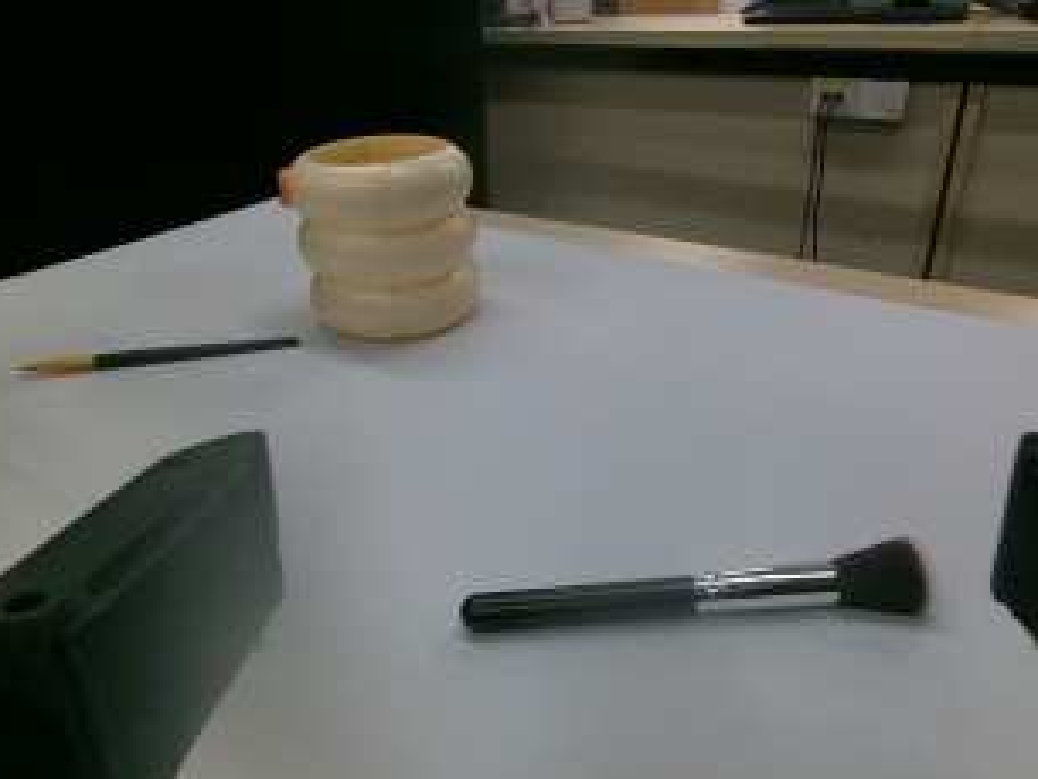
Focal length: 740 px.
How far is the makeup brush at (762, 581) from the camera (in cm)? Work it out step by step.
Actual size ~ 14.3 cm
Edges: (473, 594), (926, 575)
Apparent size = sqrt((926 - 473)**2 + (594 - 575)**2) = 453 px
Depth = focal length * actual size / apparent size = 740 * 14.3 / 453 = 23.4 cm
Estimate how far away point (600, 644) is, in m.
0.23
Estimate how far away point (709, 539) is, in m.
0.27
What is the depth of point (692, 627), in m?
0.23
